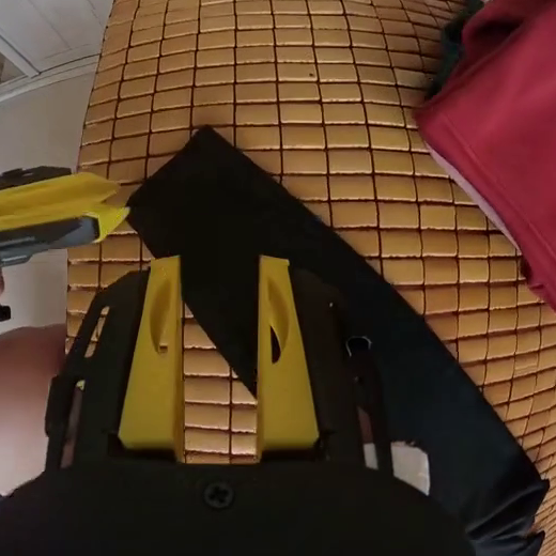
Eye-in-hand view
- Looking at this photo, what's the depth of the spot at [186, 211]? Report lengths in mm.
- 213 mm
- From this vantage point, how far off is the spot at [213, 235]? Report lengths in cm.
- 21.3 cm
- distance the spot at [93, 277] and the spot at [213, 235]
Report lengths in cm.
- 10.6 cm
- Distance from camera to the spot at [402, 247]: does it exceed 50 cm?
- no
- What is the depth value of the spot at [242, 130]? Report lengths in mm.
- 219 mm
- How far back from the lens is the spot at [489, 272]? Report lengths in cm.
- 22.3 cm
